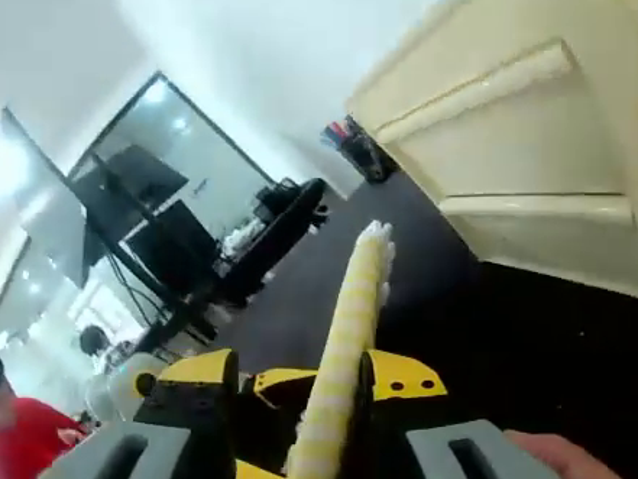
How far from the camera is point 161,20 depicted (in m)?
0.939

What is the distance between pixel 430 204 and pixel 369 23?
267 millimetres

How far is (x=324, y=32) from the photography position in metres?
0.434

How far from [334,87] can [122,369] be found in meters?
0.605

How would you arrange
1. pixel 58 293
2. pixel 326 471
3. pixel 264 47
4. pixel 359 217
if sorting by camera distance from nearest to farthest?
pixel 326 471
pixel 359 217
pixel 264 47
pixel 58 293

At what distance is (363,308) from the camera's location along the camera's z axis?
137mm

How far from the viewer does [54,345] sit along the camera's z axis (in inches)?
89.96

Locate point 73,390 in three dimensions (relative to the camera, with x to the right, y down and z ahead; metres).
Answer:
(-2.777, 1.847, 2.368)

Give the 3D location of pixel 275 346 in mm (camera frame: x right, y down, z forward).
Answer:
(-53, 135, 367)

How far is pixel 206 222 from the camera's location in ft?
7.987

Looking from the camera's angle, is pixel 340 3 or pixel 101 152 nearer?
pixel 340 3

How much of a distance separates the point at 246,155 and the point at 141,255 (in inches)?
62.55

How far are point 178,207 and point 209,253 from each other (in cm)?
22.9

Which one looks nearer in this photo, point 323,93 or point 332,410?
point 332,410

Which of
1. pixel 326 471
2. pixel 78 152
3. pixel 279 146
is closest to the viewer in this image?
pixel 326 471

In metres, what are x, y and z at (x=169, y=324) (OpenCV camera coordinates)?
(-0.369, 0.222, 0.686)

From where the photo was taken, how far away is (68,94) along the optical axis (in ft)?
4.812

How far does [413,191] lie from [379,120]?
0.850 feet

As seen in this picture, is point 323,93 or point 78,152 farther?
point 78,152

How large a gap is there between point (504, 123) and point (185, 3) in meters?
0.983

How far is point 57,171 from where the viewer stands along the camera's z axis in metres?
0.423

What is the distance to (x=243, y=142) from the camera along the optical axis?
2.037 metres

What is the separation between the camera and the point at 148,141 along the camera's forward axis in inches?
87.46
